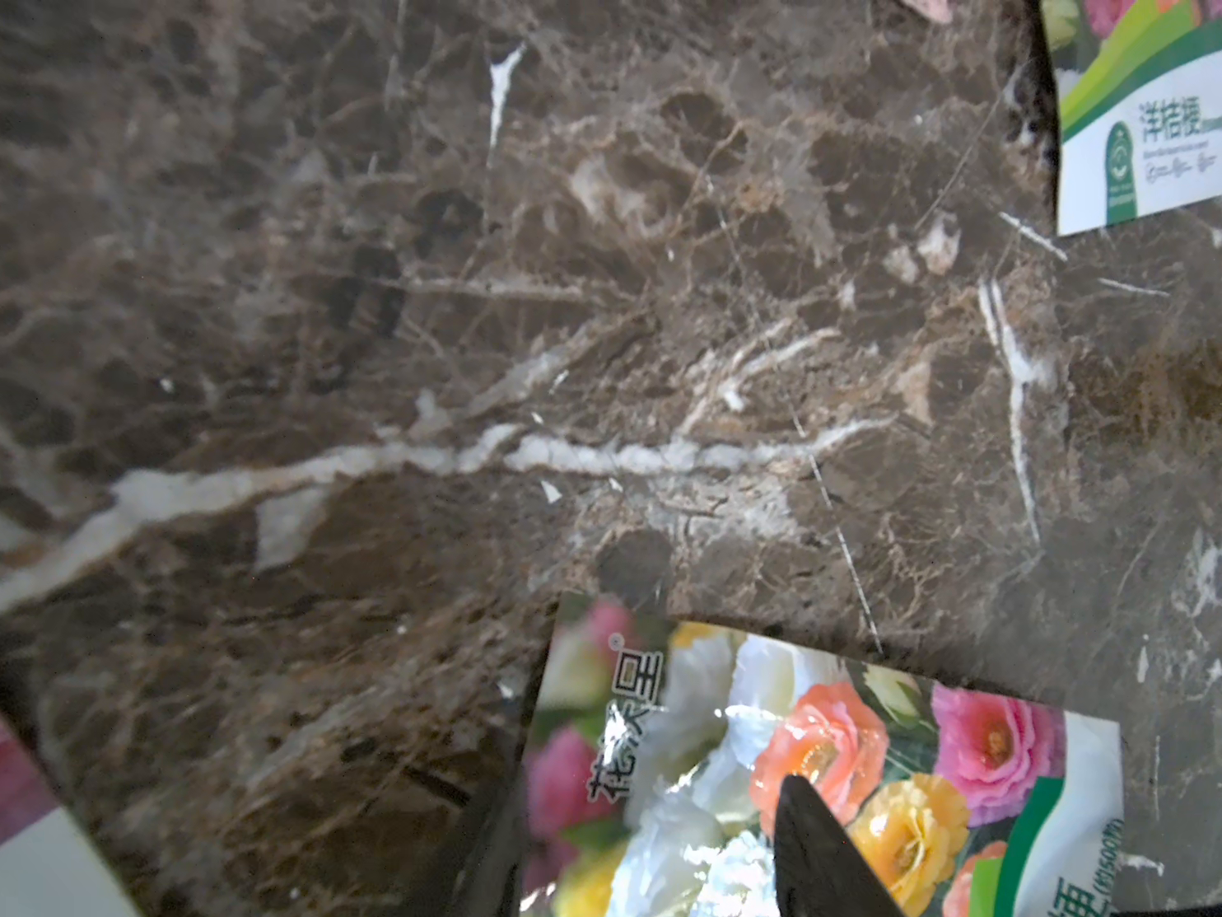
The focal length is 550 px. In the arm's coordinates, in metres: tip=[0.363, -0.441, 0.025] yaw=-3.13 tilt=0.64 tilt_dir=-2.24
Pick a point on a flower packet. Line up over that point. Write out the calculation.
Flower packet: pixel (972, 788)
Spot straight below the gripper: (625, 784)
Offset right in the picture ≈ 0.083 m
Offset up in the picture ≈ -0.014 m
Picture right, in the arm's axes = (cos(yaw), sin(yaw)) = (cos(-3.13), sin(-3.13)) = (-1.000, -0.012)
Picture up, in the arm's axes = (-sin(yaw), cos(yaw)) = (0.012, -1.000)
Move = offset right * picture right + offset up * picture up = 0.083 * (-1.000, -0.012) + (-0.014) * (0.012, -1.000) = (-0.083, 0.013) m
Goal = tip + move = (0.363, -0.441) + (-0.083, 0.013) = (0.280, -0.428) m
Length of the move = sqrt((-0.083)^2 + 0.013^2) = 0.084 m
Already lined up (within 0.02 m)? 0.084 >= 0.02, so no
